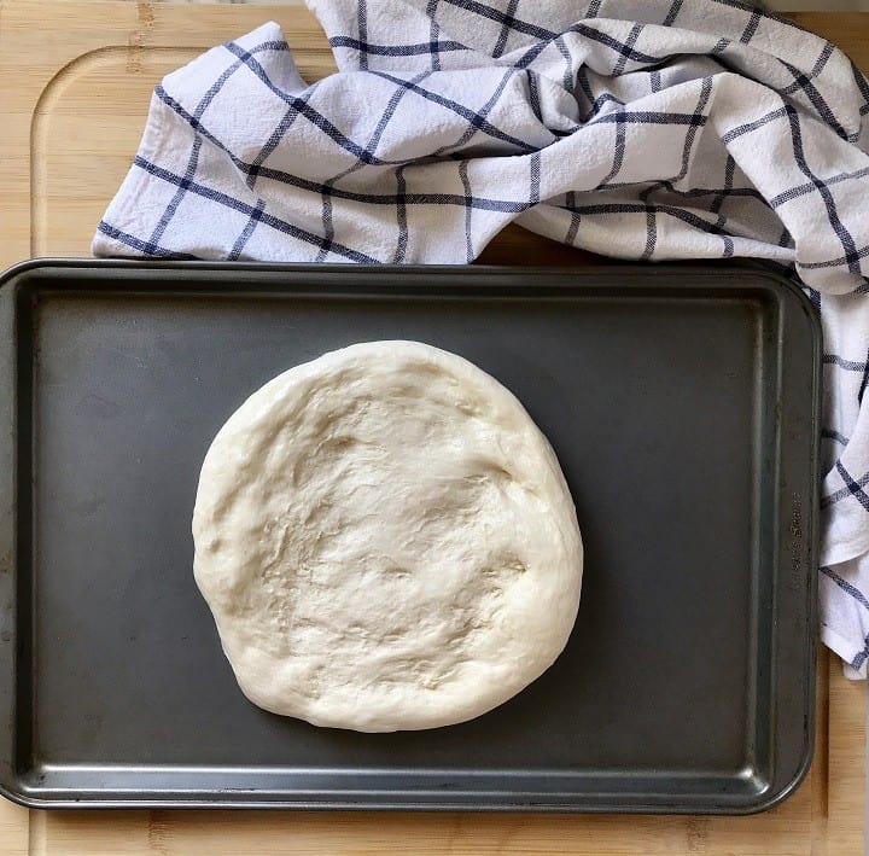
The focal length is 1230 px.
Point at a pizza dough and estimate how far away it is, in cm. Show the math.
Pixel: (385, 541)
Edges: (266, 385), (505, 700)
Size in pixels = √((505 - 266)² + (700 - 385)²) = 395 px
Physical size ≈ 21.0 cm
Depth = focal length · physical size / size in pixels = 1230 · 21.0 / 395 = 65.4 cm
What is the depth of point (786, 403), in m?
0.669
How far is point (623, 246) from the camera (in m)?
0.657
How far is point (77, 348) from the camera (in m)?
0.676
